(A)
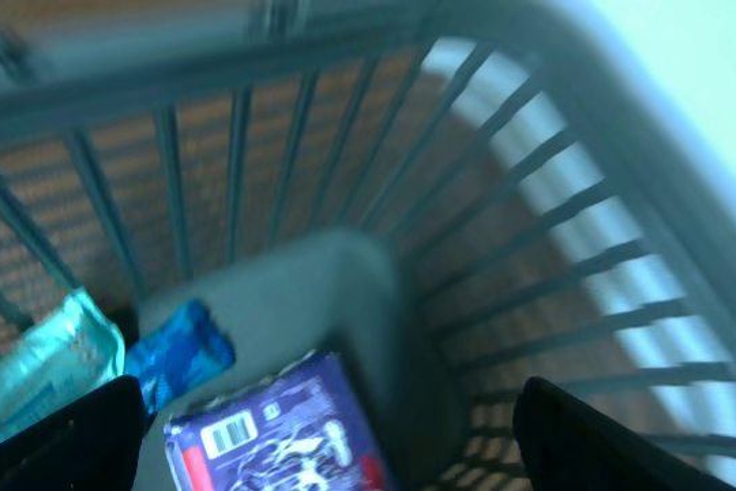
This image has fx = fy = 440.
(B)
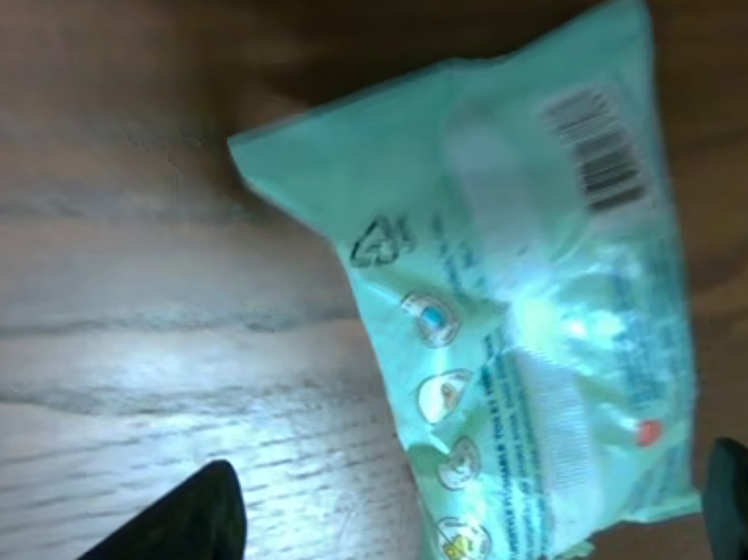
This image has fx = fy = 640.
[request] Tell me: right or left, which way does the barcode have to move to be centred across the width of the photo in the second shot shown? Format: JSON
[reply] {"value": "left"}
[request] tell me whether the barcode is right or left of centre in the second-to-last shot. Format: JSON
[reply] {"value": "left"}
